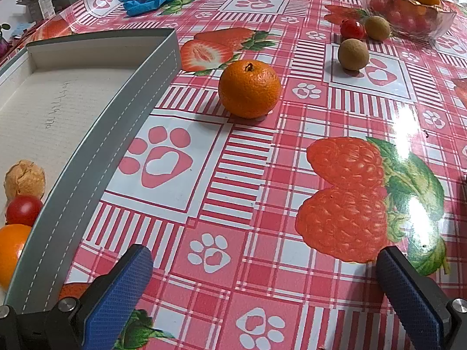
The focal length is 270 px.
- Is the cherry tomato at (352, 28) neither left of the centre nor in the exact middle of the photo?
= yes
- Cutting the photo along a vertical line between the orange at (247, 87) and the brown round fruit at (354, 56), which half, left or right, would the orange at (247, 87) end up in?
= left
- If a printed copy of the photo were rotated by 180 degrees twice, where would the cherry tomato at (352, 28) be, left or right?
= right
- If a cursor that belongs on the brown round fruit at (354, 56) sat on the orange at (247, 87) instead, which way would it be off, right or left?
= left
